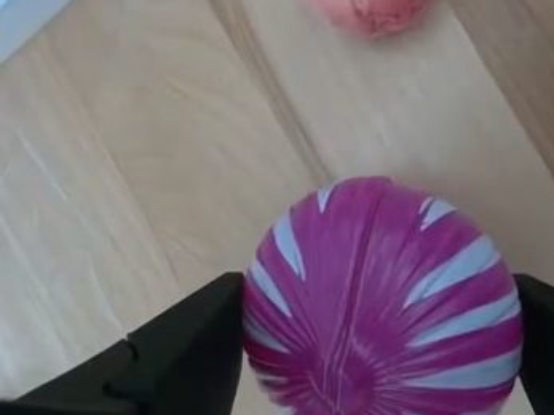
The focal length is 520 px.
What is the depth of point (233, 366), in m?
0.092
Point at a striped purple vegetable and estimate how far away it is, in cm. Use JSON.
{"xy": [383, 328], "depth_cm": 8.4}
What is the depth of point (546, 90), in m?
0.108
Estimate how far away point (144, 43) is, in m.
0.134
